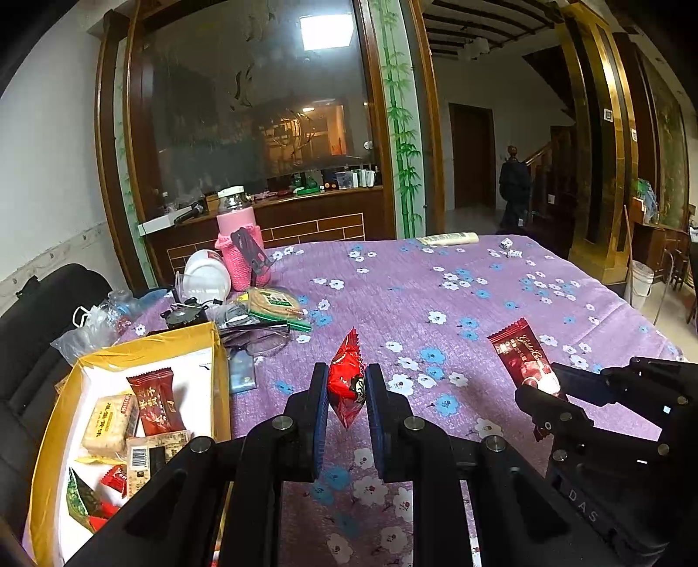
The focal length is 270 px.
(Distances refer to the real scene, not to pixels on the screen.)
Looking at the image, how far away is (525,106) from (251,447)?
588.0 centimetres

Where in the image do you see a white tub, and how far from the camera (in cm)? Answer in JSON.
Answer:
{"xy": [205, 277], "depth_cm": 39.4}

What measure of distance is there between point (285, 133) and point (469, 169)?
399.7cm

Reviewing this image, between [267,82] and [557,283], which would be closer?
[557,283]

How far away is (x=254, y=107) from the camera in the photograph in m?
0.983

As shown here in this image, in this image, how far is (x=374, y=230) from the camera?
117.6 centimetres

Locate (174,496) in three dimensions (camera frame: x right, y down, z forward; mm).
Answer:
(-46, 52, 46)

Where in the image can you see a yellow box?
[48,441]

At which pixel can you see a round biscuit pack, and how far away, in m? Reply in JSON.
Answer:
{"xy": [273, 301], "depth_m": 0.355}

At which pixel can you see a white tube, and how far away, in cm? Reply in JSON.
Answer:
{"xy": [447, 239], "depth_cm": 56.9}

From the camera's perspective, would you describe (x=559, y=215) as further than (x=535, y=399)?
Yes

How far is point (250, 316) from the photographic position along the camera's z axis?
1.039 feet

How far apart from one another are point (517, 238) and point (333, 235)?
780 mm

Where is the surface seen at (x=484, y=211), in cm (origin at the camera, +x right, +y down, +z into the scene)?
(230.8, -147.5, 383.5)

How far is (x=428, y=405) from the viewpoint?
0.218 meters

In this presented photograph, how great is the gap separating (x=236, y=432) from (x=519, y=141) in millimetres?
5541

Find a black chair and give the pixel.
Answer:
(39, 305)

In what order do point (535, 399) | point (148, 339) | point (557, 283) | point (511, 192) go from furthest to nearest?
point (511, 192)
point (557, 283)
point (148, 339)
point (535, 399)

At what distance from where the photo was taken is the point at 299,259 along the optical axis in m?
0.559

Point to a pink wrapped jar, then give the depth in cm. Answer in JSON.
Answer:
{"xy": [232, 263], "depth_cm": 43.5}

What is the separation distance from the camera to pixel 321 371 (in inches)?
4.35

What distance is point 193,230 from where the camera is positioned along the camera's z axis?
1088 mm

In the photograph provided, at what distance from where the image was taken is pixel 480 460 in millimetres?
62
